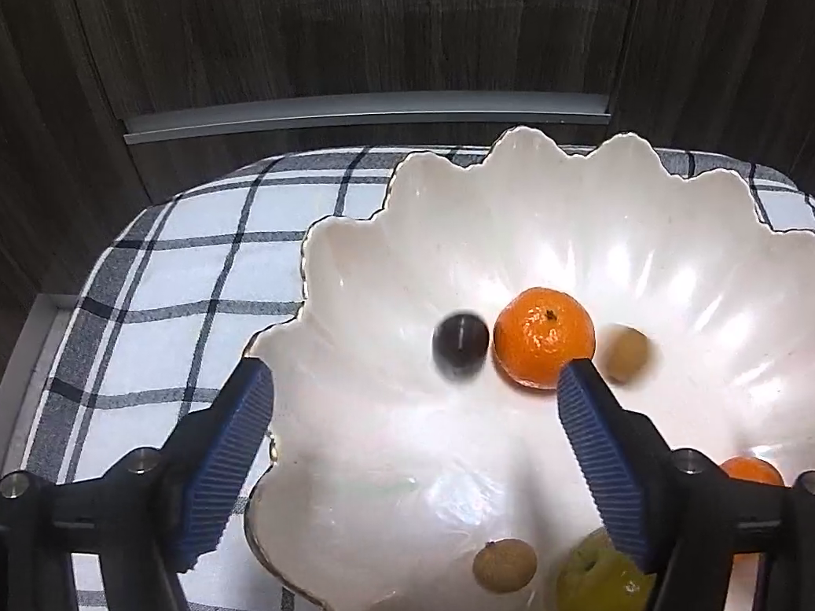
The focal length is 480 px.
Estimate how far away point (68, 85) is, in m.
0.449
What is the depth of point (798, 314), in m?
0.193
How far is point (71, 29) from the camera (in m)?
0.399
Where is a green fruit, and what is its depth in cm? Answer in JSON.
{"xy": [596, 590], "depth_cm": 11.8}
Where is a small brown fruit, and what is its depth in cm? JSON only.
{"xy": [626, 353], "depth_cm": 21.5}
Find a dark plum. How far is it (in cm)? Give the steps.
Position in the image: (460, 344)
Edge pixels: (431, 345), (488, 345)
Size in the image = 488 - 431 = 57 px
True size ≈ 2.6 cm
Distance = focal length × true size / size in the image = 480 × 2.6 / 57 = 21.9 cm
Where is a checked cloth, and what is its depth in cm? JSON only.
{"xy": [169, 272], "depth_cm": 26.8}
